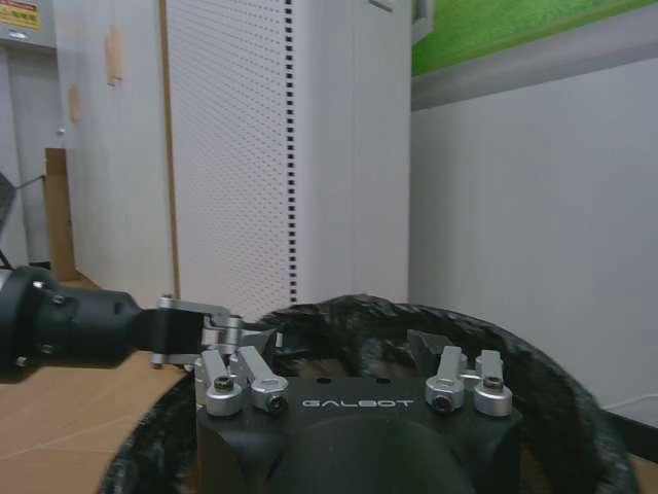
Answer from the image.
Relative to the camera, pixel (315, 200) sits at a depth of 66.0 centimeters.
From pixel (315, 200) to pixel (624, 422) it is 66.8 centimeters.
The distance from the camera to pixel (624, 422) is 70.2 centimeters.
